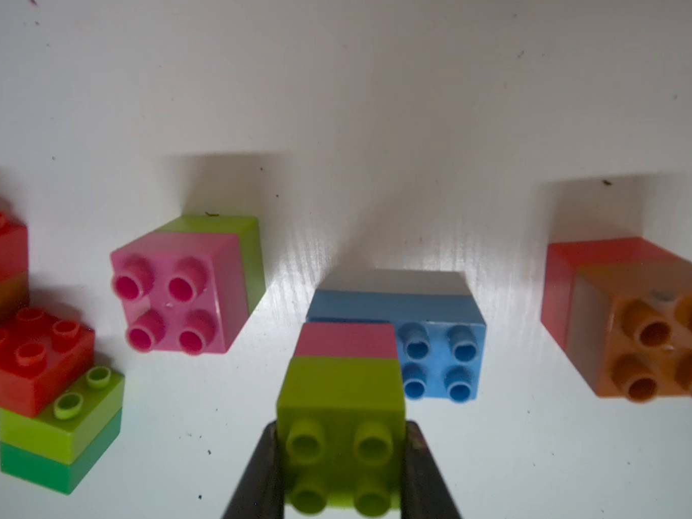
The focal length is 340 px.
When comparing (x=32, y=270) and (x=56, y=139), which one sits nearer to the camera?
(x=56, y=139)

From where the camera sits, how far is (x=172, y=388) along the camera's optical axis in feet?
0.526

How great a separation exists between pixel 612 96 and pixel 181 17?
141mm

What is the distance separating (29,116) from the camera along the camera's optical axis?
0.121 meters

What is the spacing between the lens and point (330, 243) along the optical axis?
132 millimetres

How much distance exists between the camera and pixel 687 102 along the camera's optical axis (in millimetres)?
109

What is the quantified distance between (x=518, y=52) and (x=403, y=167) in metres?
0.047

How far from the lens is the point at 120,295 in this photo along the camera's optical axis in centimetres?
9.9

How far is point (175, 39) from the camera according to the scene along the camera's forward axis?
11.0cm

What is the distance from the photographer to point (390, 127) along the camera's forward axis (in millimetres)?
117

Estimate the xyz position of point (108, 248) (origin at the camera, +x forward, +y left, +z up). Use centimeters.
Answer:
(13.8, 9.8, 0.5)

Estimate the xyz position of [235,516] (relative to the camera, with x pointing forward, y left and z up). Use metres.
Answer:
(0.068, 0.022, -0.048)

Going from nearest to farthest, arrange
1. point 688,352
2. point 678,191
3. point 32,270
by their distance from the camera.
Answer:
point 688,352, point 678,191, point 32,270

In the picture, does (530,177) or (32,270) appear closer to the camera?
(530,177)

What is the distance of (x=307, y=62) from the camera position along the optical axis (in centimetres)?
11.1

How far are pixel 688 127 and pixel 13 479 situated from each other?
0.345 meters

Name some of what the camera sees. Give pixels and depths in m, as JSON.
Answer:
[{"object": "lime brick", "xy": [339, 392], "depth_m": 0.086}]

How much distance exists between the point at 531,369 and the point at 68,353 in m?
0.196
